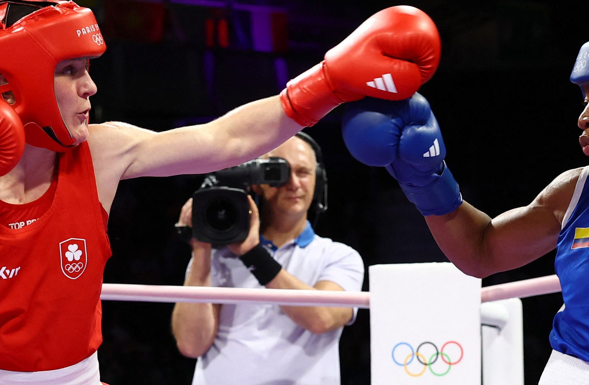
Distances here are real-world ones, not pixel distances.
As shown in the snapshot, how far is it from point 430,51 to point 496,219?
398 mm

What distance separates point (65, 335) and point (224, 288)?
62cm

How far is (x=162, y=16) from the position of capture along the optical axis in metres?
8.62

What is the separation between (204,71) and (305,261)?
20.9 ft

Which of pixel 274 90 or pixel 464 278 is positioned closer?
pixel 464 278

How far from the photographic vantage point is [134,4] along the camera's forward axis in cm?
853

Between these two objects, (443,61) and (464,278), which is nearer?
(464,278)

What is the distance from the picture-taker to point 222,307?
8.18 ft

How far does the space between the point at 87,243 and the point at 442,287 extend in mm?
879

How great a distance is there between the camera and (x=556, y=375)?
1624mm

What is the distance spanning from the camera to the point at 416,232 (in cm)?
867

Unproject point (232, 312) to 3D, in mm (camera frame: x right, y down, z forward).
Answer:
(-163, 315, 2489)

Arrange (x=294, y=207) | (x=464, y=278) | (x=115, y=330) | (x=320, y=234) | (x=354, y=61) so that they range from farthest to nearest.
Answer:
(x=320, y=234), (x=115, y=330), (x=294, y=207), (x=464, y=278), (x=354, y=61)

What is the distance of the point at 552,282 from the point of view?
80.1 inches

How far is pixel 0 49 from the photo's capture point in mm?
1642

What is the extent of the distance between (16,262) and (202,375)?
38.6 inches

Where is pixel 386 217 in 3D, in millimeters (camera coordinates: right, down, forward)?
(868, 237, 8848)

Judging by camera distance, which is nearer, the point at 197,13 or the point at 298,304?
the point at 298,304

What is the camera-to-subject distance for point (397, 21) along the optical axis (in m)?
1.75

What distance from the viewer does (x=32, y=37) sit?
1.63 m

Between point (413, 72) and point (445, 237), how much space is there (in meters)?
0.36

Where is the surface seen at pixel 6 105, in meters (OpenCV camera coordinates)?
(-0.49, -0.15, 1.59)

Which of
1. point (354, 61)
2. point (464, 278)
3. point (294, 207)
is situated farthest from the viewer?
point (294, 207)
